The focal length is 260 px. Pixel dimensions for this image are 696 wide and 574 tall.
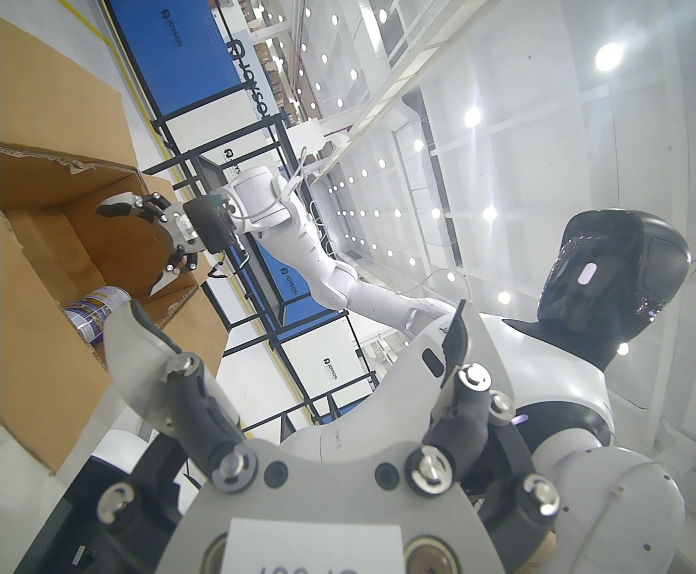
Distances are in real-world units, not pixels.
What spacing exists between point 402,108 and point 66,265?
22.513ft

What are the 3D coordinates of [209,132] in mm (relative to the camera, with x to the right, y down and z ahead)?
(-1302, -1685, 2681)

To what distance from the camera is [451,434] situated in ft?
0.22

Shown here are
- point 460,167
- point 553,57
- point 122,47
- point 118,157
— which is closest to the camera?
point 118,157

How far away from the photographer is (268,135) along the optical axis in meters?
2.87

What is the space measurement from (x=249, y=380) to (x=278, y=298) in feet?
4.66

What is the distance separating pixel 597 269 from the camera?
0.39 m

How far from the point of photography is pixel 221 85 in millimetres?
2573

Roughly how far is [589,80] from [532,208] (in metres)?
2.24

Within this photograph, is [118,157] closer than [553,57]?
Yes

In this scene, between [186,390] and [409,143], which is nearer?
[186,390]

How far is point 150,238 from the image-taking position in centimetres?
46.4

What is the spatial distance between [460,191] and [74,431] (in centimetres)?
639.4

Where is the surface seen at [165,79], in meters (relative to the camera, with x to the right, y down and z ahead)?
(-1.704, -2.168, 2.486)

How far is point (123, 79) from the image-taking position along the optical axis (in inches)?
90.84

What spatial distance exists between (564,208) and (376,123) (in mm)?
4429

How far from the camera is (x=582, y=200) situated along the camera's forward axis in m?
4.45

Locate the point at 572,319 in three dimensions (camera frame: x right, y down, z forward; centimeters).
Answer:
(40.3, 4.7, 41.6)

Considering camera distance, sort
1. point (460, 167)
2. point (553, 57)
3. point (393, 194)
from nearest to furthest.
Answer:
point (553, 57)
point (460, 167)
point (393, 194)

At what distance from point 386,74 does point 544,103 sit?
2.96 m

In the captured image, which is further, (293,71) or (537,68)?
(293,71)

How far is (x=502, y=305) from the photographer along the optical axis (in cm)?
545.9

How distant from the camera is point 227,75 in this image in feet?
8.39
